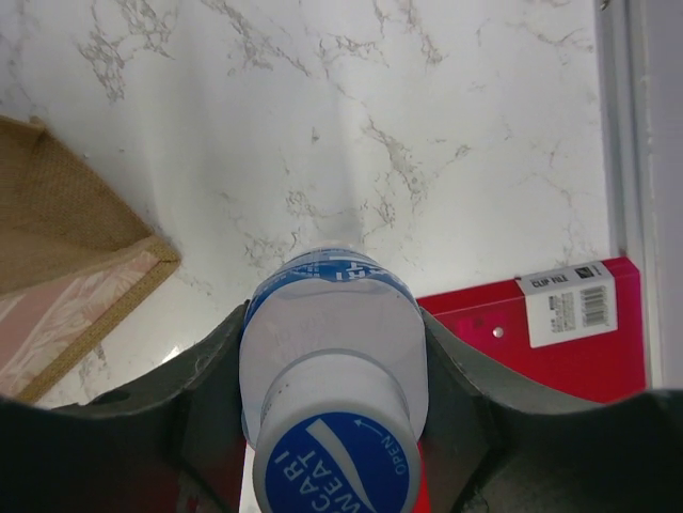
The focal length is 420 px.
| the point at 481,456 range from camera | 7.3 cm |
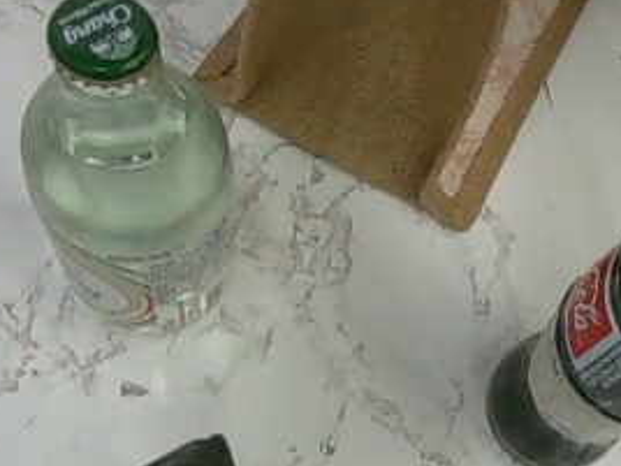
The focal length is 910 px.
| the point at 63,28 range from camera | 25.6 cm |
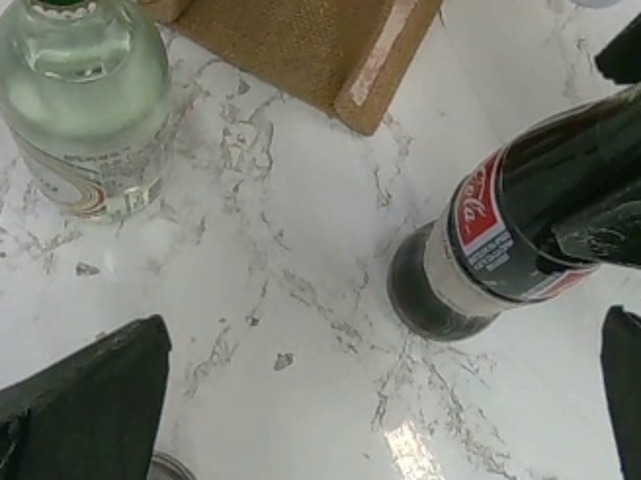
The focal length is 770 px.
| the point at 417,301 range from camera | 37.2 cm |
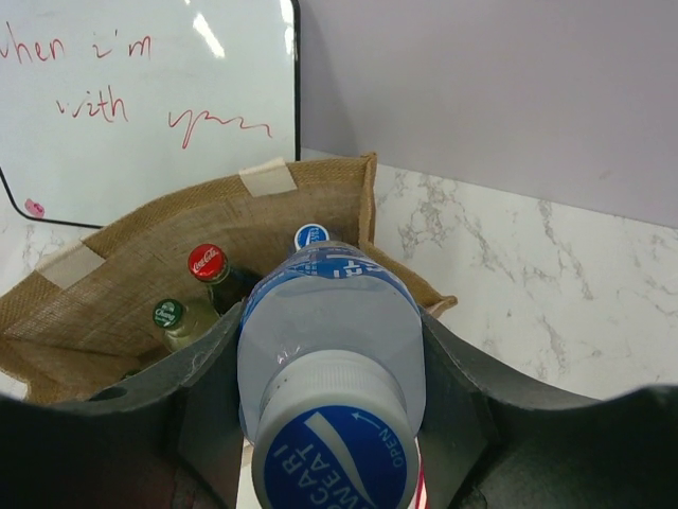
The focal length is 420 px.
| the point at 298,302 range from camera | 10.8 cm |
